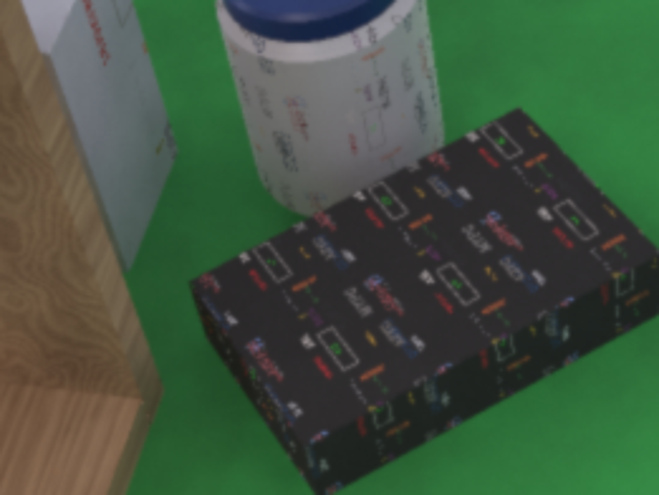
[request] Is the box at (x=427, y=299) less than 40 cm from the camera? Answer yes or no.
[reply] no
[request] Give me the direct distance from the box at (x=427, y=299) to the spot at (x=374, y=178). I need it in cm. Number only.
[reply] 8.0
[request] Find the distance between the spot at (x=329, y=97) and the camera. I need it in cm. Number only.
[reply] 74.8
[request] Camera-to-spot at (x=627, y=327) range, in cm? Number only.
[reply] 74.7
